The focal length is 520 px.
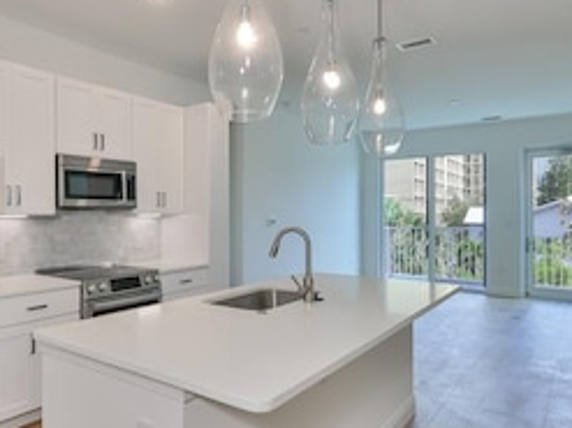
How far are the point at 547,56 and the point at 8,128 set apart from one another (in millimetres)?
4441

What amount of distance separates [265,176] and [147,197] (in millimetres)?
2077

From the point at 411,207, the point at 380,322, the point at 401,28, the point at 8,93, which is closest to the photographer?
the point at 380,322

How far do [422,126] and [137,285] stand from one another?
6054 millimetres

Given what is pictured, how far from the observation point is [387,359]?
119 inches

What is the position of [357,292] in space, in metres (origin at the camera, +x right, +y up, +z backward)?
(0.34, -0.42, -2.97)

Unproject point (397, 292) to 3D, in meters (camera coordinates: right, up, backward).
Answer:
(0.55, -0.42, -3.01)

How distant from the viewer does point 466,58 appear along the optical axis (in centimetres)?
485

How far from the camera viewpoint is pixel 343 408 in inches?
98.1

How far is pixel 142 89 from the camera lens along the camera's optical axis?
4.49 metres

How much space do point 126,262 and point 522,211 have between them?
6226 mm

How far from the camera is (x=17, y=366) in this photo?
9.12 ft

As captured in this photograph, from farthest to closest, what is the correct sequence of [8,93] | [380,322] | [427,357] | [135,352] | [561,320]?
[561,320]
[427,357]
[8,93]
[380,322]
[135,352]

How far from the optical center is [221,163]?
15.3ft

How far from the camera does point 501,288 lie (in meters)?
8.42

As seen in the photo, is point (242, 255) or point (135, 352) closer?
point (135, 352)

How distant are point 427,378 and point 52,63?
372cm

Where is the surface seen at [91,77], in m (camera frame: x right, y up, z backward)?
(-1.61, 1.11, -3.96)

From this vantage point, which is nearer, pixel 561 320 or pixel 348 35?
pixel 348 35

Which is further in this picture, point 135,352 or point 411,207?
point 411,207

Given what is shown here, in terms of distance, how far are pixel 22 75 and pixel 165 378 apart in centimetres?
257

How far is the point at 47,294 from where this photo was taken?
2.93 m

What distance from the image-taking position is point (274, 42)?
2107mm
